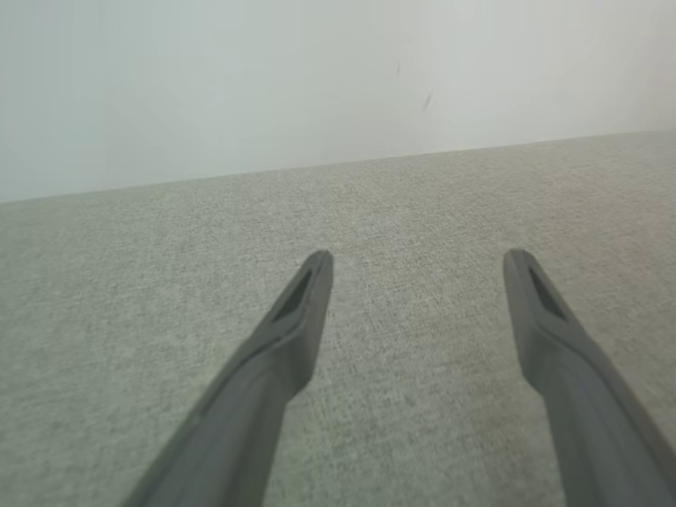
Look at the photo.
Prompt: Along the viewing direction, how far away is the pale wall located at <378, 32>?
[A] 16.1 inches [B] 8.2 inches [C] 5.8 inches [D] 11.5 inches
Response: A

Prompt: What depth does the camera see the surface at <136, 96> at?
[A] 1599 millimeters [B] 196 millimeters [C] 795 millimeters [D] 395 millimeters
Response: D

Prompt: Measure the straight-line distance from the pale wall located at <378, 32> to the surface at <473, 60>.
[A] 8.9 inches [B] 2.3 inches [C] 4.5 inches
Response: C

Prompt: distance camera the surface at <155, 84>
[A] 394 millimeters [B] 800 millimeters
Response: A

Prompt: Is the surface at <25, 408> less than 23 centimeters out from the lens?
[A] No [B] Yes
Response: B

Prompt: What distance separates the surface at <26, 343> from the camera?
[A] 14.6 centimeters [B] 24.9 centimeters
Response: A

